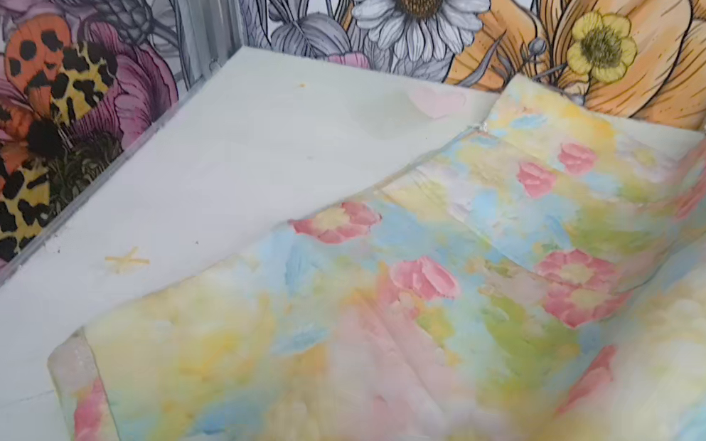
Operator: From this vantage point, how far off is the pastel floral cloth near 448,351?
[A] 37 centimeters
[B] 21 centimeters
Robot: B
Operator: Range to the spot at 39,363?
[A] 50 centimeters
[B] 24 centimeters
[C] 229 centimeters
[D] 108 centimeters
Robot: B
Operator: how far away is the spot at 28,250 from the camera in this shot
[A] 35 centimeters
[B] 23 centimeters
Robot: A
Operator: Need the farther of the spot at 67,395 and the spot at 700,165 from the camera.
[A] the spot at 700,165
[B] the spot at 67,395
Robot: A
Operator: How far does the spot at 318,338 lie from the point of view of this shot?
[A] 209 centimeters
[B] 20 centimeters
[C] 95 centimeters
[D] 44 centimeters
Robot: B
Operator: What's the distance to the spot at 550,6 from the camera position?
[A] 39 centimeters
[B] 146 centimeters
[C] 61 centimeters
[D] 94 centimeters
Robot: A
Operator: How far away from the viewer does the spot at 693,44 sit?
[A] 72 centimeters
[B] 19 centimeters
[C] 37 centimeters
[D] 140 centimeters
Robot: C
